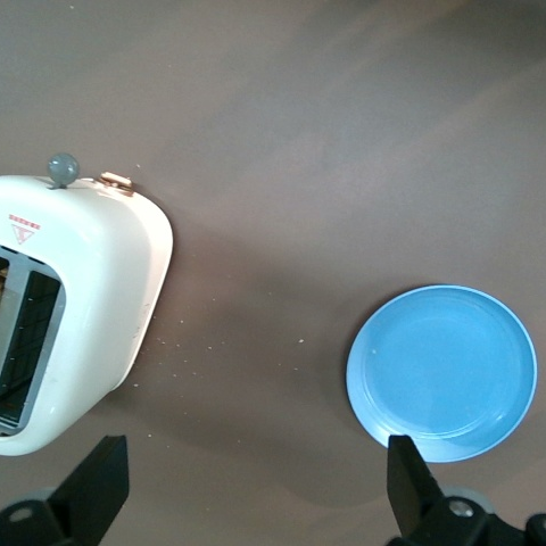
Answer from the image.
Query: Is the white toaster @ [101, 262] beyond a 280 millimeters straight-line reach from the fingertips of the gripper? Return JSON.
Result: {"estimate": false}
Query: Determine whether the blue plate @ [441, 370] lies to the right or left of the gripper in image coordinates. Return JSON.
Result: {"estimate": "right"}
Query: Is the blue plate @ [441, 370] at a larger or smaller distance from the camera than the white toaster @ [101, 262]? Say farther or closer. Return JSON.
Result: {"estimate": "farther"}
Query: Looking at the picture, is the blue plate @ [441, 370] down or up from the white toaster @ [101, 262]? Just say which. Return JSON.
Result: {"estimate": "down"}
